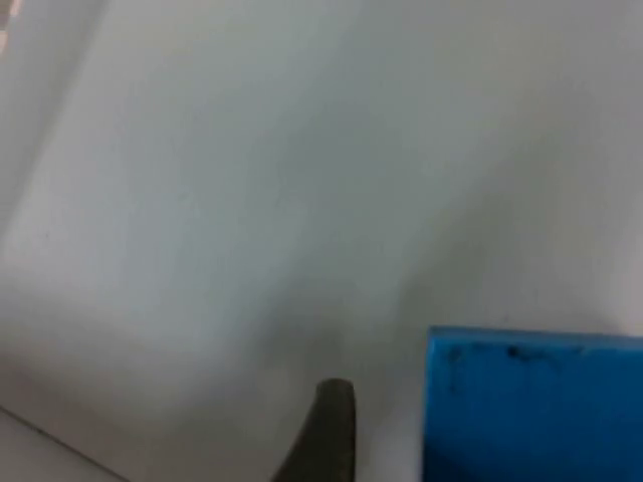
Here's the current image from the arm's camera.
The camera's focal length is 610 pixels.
* **the surface at (230, 136) camera range (m):** 0.167
* **the surface at (251, 437) distance from lens (m):** 0.158
* **distance the surface at (176, 264) to the surface at (276, 410) (m):** 0.047
* **Distance (the surface at (230, 136), the surface at (314, 262)) (m):** 0.042
* **range to the surface at (145, 239) (m):** 0.168
* **range to the surface at (176, 264) (m):** 0.166
* **depth of the surface at (314, 262) (m):** 0.160
* **camera-to-surface at (276, 410) distance (m):** 0.158
